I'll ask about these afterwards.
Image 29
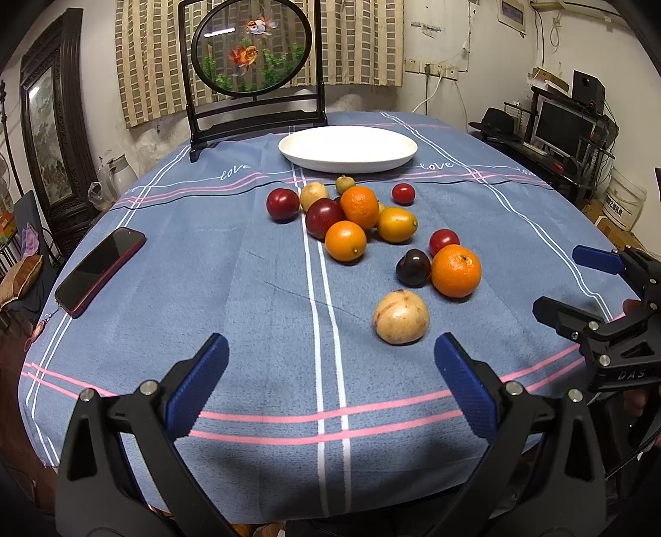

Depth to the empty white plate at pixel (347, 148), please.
0.475 metres
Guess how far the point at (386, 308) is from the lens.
0.168 metres
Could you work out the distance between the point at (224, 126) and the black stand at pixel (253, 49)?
0.219 metres
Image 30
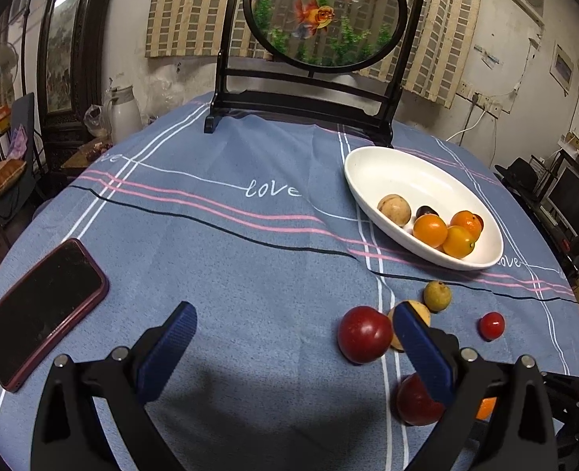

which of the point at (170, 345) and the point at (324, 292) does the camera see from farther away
the point at (324, 292)
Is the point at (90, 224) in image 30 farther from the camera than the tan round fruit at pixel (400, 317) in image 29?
yes
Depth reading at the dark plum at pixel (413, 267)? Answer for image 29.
0.200 metres
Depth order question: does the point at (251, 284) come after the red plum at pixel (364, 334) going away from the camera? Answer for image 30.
yes
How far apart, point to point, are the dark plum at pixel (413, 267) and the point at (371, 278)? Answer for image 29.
0.038 metres
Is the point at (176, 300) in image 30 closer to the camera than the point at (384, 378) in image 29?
no
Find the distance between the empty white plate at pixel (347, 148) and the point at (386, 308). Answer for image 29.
0.403 metres
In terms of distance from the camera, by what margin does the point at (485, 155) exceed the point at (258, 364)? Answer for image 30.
0.849 metres
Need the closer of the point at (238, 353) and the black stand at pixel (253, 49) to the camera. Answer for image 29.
the point at (238, 353)
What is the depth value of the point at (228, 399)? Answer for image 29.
0.132 metres
